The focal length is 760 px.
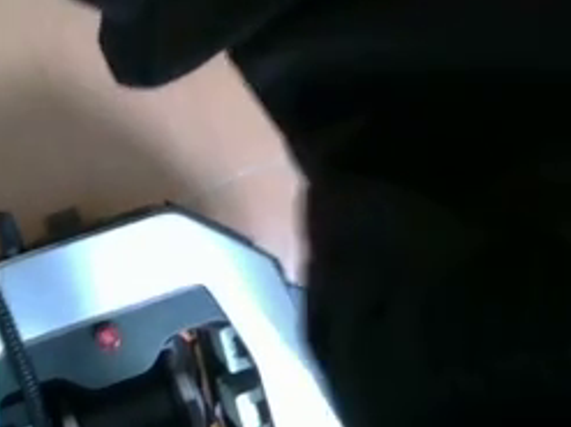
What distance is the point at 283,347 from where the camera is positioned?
966mm

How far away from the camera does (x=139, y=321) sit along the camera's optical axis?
90.7 centimetres

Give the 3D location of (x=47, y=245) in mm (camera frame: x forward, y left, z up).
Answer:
(849, 277, -37)

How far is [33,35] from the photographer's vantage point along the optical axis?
3.491 ft

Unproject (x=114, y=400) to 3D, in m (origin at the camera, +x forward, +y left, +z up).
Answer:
(0.938, 0.220, -0.239)

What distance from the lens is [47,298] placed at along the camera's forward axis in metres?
0.855

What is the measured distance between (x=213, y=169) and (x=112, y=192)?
0.536 ft

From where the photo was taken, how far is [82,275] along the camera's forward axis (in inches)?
34.04

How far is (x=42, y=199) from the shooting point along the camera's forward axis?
1.093m

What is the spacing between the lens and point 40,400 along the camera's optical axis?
0.882 meters

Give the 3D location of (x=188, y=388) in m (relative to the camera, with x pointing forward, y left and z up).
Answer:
(0.982, 0.130, -0.231)

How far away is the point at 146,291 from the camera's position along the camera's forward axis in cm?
89.7

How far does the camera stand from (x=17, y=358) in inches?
33.32

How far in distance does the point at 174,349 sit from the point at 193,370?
1.60 inches
